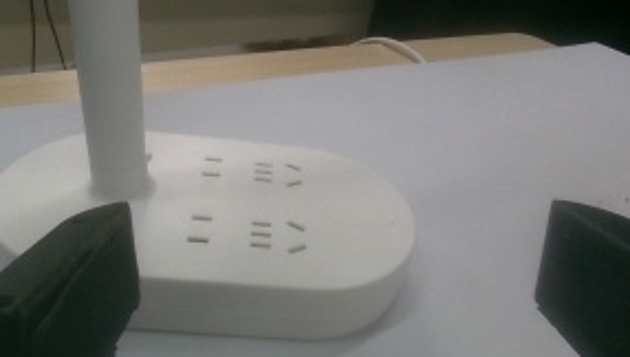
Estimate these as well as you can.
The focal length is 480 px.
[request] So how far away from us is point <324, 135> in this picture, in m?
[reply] About 0.325 meters
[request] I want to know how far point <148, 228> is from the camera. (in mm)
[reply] About 182 millimeters
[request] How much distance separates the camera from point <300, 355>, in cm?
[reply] About 18.1 centimeters
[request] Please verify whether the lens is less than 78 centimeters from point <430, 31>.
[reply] No
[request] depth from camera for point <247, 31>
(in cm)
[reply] About 158.0 centimeters
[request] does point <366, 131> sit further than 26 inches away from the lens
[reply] No
